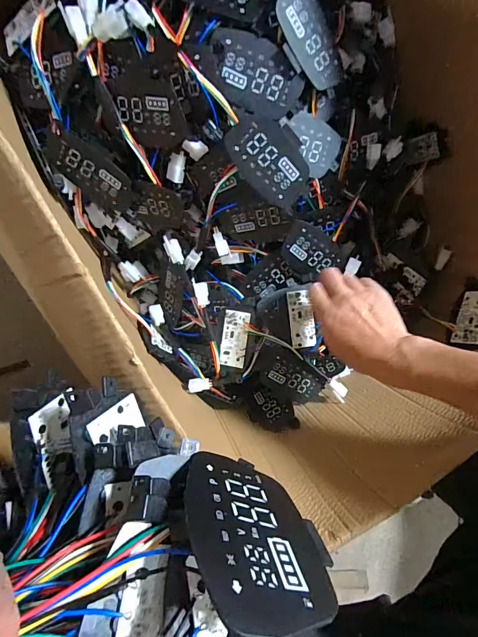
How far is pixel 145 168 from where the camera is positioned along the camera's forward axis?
48.0 centimetres

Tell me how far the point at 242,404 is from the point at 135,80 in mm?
433

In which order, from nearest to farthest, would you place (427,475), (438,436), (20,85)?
(427,475) → (438,436) → (20,85)

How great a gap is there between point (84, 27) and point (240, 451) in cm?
50.4

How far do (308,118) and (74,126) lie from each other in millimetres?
274

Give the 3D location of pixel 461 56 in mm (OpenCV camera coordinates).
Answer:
(294, -341, 524)

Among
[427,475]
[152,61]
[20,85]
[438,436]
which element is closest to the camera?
[427,475]

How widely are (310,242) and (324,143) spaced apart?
0.119 meters

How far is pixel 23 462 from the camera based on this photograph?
0.217m

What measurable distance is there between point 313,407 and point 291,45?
1.472ft

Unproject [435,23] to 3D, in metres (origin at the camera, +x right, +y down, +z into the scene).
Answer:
(0.264, -0.390, 0.539)

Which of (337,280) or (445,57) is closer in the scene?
(337,280)

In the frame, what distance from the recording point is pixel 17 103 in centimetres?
50.6

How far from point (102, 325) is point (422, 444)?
367mm

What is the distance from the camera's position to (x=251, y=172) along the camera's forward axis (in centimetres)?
45.4

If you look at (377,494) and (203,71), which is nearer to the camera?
(377,494)

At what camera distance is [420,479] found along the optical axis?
0.368m

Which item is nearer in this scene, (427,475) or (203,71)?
(427,475)

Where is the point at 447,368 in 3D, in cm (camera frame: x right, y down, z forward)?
(19.5, 4.8, 33.8)

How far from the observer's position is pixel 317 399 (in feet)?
1.928

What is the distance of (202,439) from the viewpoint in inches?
20.10

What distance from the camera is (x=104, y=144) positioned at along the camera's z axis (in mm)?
480

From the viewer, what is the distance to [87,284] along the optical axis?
0.244 meters
